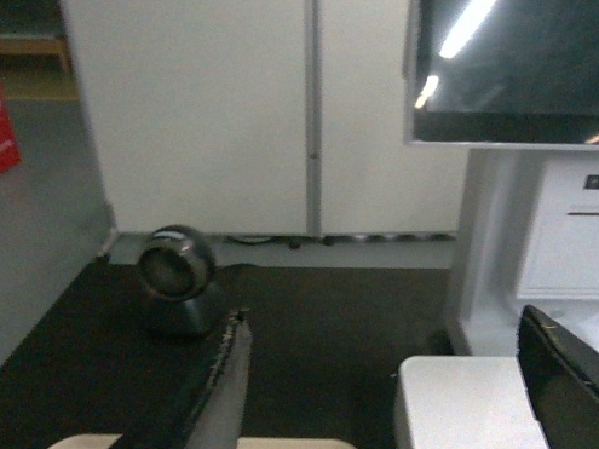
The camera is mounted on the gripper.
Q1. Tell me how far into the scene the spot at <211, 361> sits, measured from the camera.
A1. 84 millimeters

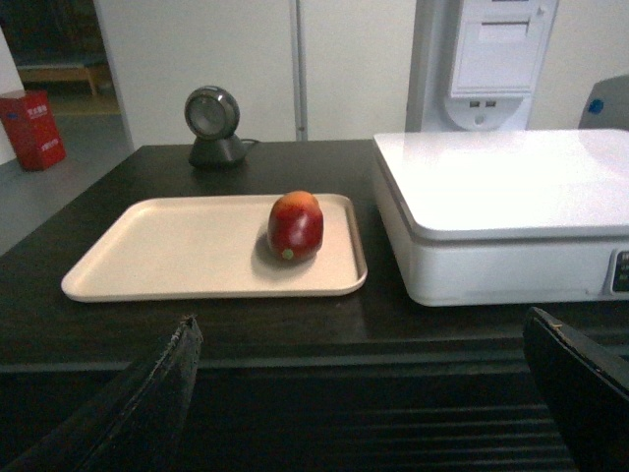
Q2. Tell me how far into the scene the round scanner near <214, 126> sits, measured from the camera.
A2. 678 millimeters

